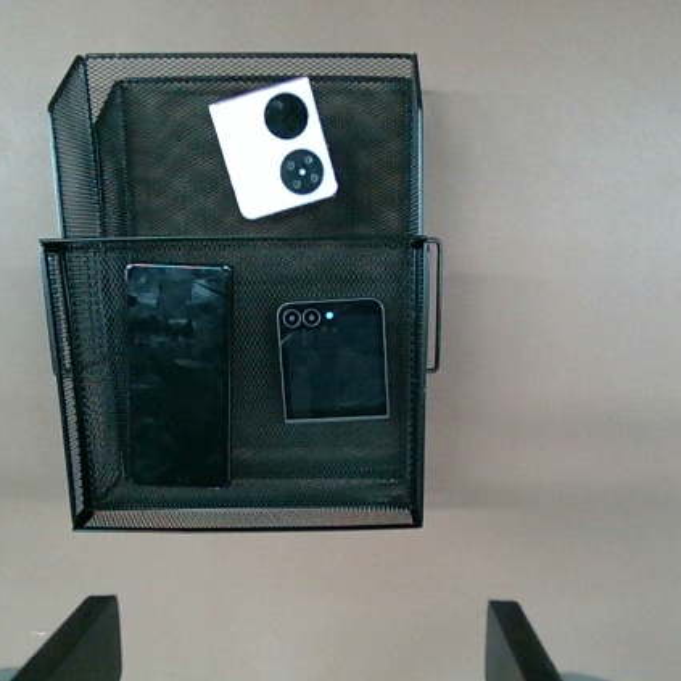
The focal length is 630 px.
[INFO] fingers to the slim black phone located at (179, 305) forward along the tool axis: 27.0 cm
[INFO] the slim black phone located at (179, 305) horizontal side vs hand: Left
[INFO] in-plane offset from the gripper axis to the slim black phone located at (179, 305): Left by 10.2 cm / up by 8.6 cm
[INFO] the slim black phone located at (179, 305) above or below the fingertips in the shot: Above
